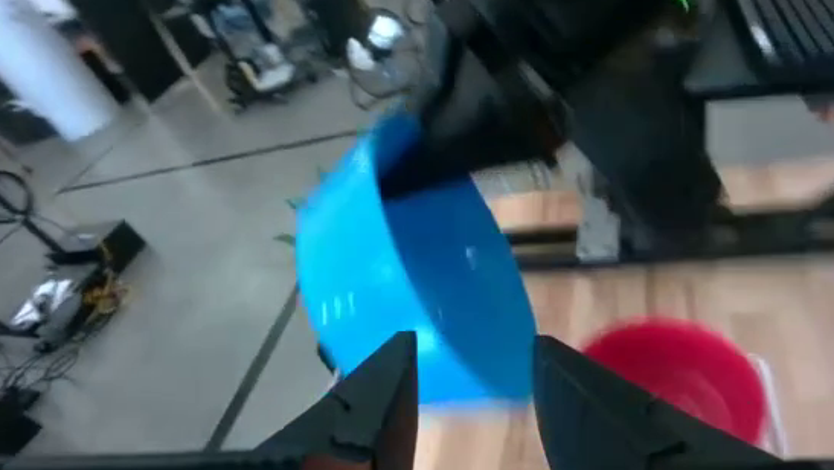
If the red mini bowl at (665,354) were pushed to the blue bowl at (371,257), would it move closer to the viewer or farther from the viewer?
Closer
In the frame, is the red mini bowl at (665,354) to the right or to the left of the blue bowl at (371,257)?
Right
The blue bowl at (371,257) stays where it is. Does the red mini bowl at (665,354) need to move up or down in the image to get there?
Up
